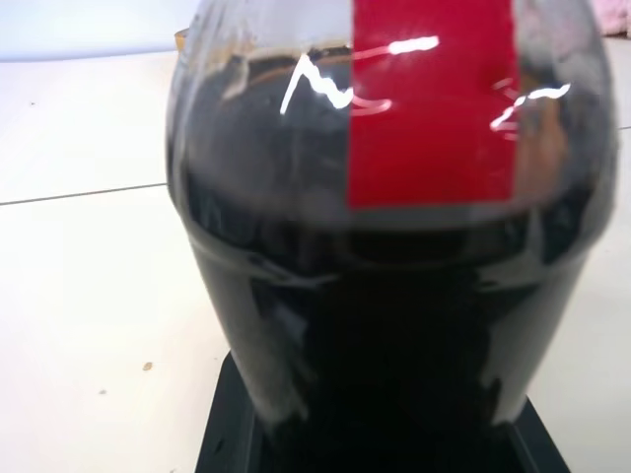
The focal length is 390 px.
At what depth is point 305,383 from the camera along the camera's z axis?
0.085 metres

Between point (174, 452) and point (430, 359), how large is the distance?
96 mm

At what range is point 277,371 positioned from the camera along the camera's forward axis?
0.094 metres

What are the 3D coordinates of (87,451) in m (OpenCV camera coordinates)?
(-0.078, 0.073, 0.131)

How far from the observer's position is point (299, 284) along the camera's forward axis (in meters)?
0.106

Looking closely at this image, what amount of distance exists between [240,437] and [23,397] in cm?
13.7

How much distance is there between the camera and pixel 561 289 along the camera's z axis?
0.140 m

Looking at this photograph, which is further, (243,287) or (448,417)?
(243,287)

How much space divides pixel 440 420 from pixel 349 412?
1.8 cm

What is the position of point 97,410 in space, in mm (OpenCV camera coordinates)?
(-81, 64, 142)

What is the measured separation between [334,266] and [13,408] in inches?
5.42

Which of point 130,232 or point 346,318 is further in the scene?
point 130,232

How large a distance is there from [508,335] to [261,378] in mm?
76

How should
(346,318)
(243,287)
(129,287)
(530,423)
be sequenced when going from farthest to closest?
(129,287) → (243,287) → (346,318) → (530,423)

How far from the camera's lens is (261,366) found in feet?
0.336

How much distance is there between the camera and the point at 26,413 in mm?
144

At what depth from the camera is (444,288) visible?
0.354 feet

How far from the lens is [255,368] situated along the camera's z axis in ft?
0.346

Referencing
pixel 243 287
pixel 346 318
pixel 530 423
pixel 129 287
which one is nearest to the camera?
pixel 530 423

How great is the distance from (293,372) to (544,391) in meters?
0.104

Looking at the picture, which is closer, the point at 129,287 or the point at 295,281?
the point at 295,281

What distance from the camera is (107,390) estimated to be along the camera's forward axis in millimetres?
148

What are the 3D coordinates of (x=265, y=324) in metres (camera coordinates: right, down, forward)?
(-0.015, 0.025, 0.111)
